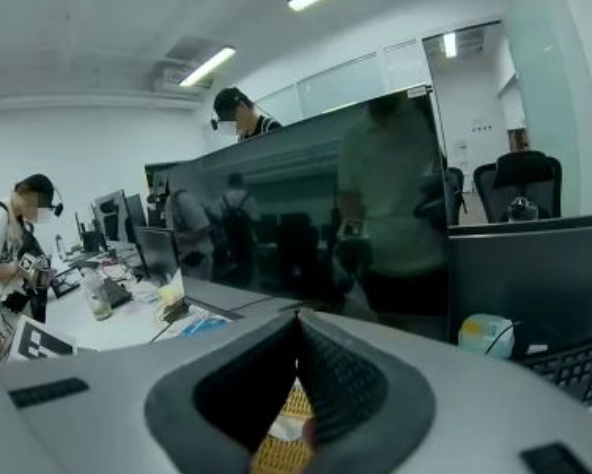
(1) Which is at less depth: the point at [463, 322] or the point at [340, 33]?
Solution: point at [463, 322]
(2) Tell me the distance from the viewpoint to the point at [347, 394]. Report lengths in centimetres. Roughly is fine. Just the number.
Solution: 7
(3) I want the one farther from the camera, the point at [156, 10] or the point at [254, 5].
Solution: point at [254, 5]
